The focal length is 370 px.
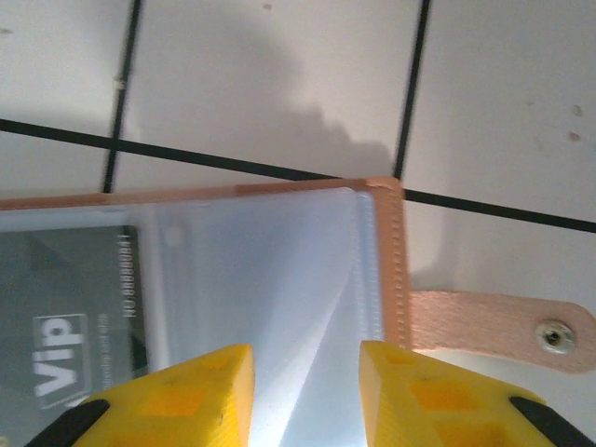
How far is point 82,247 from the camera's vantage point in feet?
0.386

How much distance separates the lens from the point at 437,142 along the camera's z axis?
132 millimetres

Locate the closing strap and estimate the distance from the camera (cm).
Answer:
[484,326], 12.7 cm

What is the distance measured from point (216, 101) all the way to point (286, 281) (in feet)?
0.219

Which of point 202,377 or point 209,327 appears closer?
point 202,377

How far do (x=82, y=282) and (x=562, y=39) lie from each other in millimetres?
189

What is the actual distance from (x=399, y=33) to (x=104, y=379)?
0.156m

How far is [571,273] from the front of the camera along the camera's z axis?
13.5 centimetres

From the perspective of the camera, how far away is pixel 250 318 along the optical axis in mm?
123

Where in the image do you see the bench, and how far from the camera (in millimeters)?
(502, 102), 133 millimeters

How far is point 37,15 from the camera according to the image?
0.124 metres

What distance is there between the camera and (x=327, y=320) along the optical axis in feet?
0.408

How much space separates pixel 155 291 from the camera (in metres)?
0.120

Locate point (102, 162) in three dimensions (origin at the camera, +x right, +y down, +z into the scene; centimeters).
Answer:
(-6.7, -2.2, 12.6)

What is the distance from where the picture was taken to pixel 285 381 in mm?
124

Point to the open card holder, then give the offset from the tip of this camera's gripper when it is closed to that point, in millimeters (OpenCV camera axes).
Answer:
[279, 279], offset (-8, -17, 30)

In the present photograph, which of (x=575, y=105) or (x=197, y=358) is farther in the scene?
(x=575, y=105)

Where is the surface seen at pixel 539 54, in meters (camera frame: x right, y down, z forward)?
(0.089, -0.063, 0.133)

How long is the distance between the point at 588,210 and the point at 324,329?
0.352 ft
